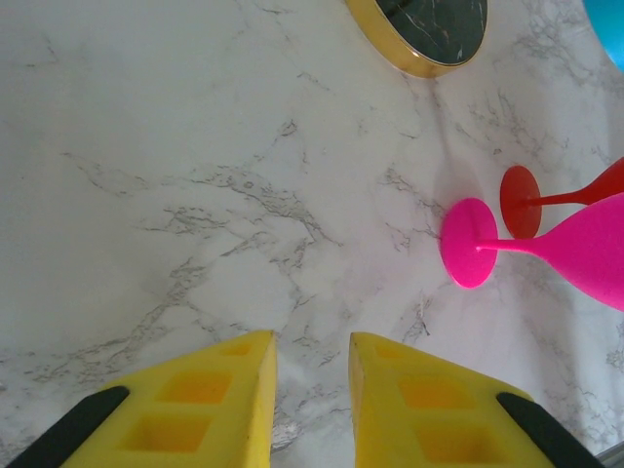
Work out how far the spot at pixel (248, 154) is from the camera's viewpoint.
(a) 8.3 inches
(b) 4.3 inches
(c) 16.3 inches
a
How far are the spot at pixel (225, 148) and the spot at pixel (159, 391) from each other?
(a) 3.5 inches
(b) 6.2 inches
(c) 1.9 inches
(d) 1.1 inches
b
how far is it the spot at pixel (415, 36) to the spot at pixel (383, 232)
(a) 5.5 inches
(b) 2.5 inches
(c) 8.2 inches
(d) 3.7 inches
a
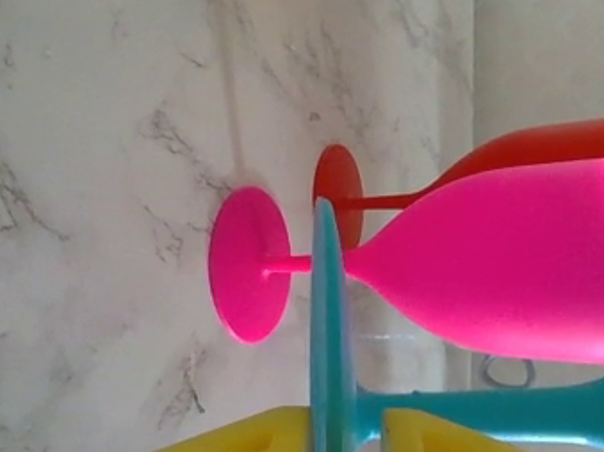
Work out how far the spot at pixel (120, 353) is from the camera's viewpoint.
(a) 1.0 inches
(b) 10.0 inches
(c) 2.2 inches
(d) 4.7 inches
b
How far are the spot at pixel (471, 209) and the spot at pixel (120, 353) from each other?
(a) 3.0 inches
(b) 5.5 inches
b
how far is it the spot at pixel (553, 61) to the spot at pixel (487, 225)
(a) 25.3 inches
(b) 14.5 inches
a
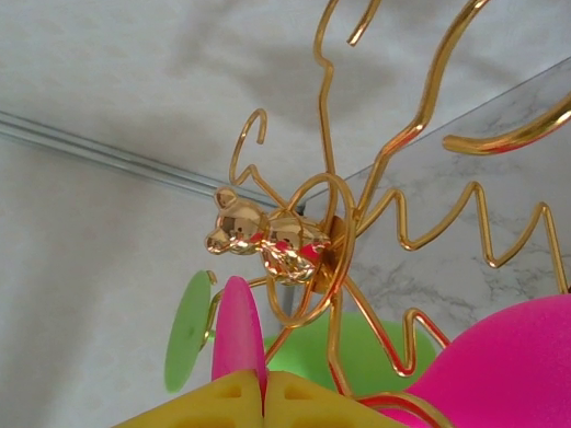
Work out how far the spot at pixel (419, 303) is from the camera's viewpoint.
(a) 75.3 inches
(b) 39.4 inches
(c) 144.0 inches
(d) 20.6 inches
d
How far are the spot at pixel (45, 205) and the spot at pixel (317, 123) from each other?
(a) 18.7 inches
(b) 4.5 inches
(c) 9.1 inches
a
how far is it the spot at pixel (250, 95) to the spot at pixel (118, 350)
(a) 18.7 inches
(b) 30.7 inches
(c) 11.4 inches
a
